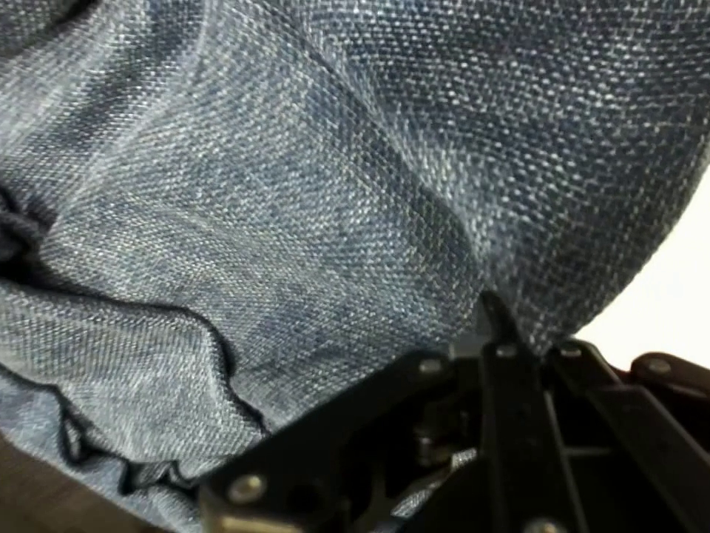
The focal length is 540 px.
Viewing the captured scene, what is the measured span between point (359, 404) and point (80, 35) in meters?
0.247

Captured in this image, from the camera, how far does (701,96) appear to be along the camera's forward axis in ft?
0.489

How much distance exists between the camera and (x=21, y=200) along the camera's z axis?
34.0 centimetres

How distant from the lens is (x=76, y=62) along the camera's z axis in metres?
0.276

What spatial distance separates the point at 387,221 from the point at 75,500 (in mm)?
2021

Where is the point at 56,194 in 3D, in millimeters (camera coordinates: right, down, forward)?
(-169, -41, 327)

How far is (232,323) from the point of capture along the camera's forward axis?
1.118 ft

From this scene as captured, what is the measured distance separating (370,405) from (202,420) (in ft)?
1.016

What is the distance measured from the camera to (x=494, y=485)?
7.6 cm

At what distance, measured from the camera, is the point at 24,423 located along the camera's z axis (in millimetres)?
434

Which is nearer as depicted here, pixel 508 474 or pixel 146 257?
pixel 508 474

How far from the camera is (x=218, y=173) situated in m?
0.279

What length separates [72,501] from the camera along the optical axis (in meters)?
1.872

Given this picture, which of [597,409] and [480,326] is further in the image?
[480,326]

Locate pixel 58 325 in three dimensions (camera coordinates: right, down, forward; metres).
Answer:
(-0.174, 0.035, 0.338)

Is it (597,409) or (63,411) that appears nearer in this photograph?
(597,409)

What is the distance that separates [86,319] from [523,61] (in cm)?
29.2
